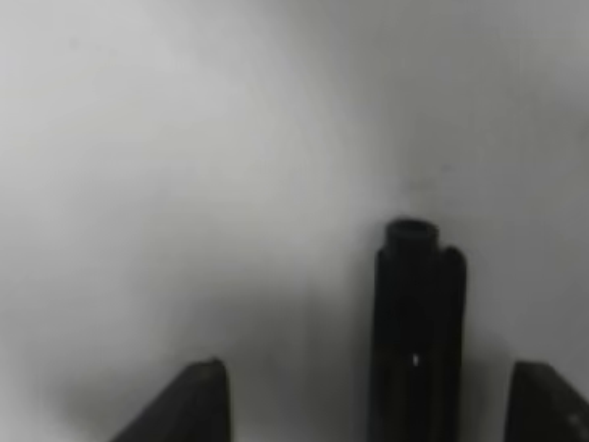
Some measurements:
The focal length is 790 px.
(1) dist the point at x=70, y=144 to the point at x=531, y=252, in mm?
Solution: Estimated: 72 mm.
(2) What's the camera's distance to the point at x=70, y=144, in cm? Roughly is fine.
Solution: 12 cm.
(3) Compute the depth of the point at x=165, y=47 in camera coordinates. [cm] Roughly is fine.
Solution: Roughly 12 cm.
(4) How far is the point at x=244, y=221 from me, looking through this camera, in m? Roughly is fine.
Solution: 0.12 m from the camera.
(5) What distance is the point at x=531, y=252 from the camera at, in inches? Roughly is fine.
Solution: Roughly 5 in.
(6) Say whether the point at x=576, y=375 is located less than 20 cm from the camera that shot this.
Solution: Yes
